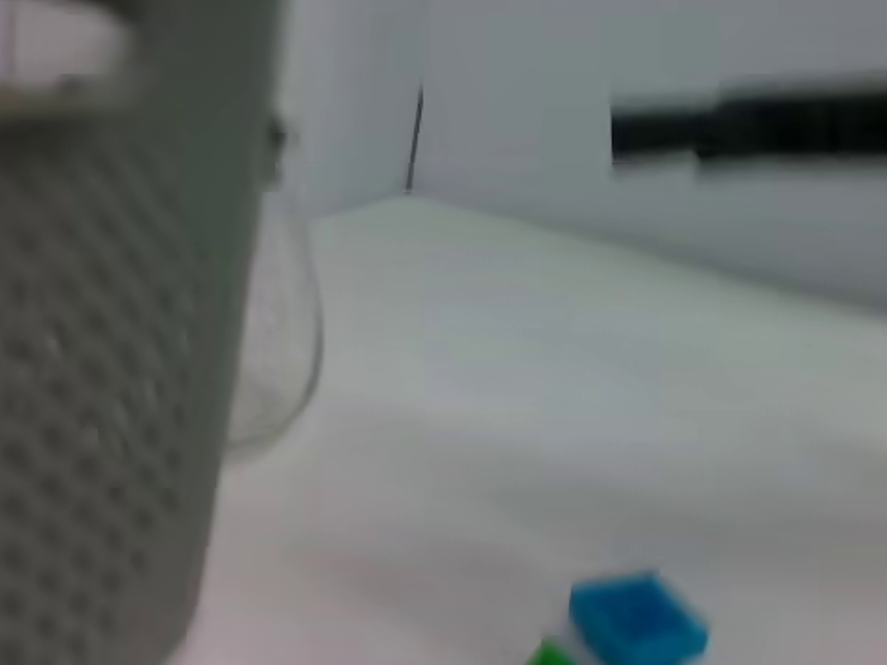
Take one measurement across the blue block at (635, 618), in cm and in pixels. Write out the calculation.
Real span ≈ 3.9 cm
Opposite edges: (571, 618), (699, 618)
Apparent span = 699 - 571 = 128 px
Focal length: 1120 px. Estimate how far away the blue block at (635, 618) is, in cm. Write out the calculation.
Distance = focal length * real span / apparent span = 1120 * 3.9 / 128 = 34.1 cm
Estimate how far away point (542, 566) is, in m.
0.387
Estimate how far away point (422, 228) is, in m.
0.791
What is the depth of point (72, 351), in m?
0.221
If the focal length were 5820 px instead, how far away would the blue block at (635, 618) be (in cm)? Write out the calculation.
Distance = focal length * real span / apparent span = 5820 * 3.9 / 128 = 177.3 cm
